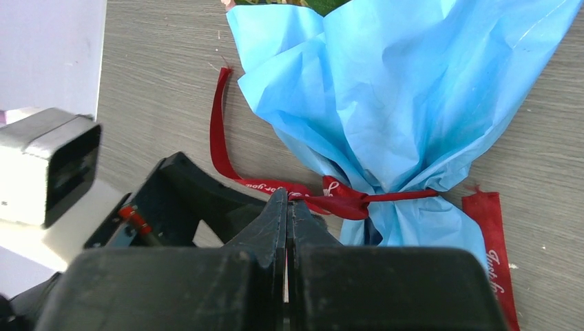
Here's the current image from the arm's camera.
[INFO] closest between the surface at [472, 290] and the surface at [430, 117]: The surface at [472, 290].
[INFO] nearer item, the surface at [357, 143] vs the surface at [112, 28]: The surface at [357, 143].
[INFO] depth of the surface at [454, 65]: 17.3 centimeters.
